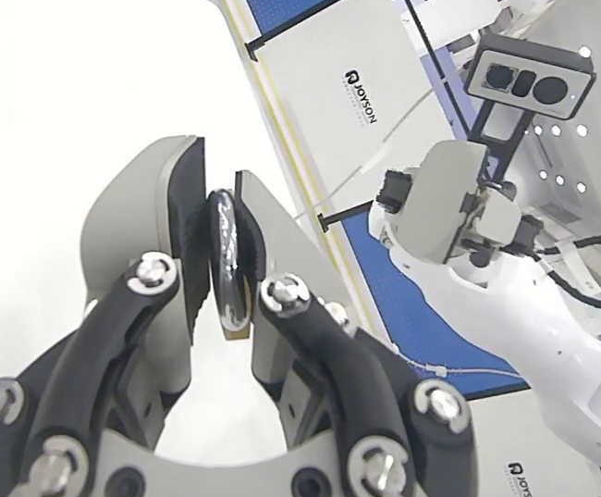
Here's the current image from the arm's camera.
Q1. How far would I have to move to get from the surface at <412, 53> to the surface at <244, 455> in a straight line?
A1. Close to 2.9 m.

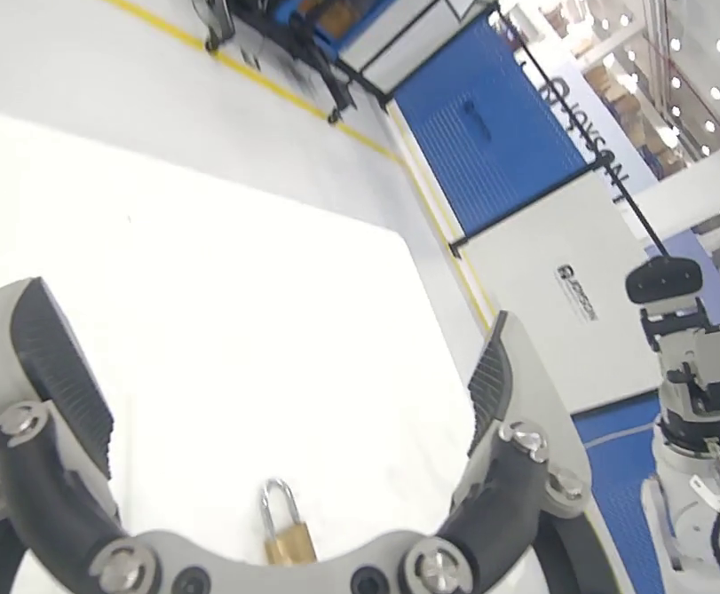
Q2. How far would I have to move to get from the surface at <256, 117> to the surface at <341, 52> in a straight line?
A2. Close to 1.2 m.

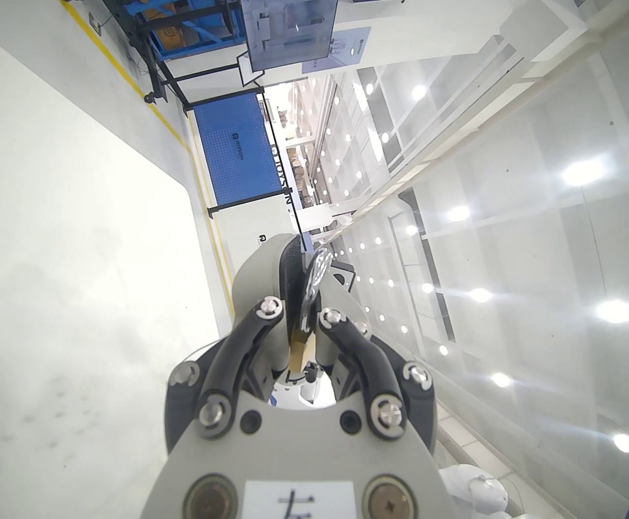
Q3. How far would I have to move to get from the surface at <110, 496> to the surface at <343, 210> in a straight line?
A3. Close to 8.7 m.

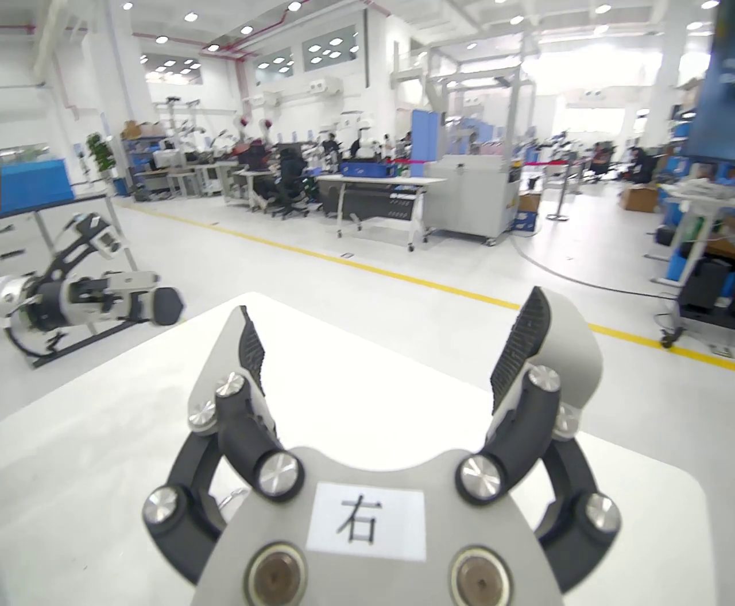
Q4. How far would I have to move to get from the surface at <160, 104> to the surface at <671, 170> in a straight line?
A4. Close to 8.6 m.

